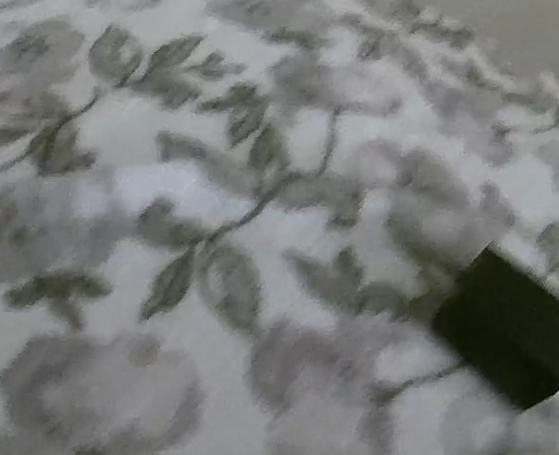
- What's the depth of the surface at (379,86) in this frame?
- 0.276 meters
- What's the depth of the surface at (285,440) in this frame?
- 0.160 meters
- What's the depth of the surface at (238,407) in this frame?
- 0.163 meters
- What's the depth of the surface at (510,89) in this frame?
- 0.313 meters
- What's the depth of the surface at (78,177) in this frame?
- 0.193 meters
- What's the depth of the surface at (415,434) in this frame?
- 0.170 meters
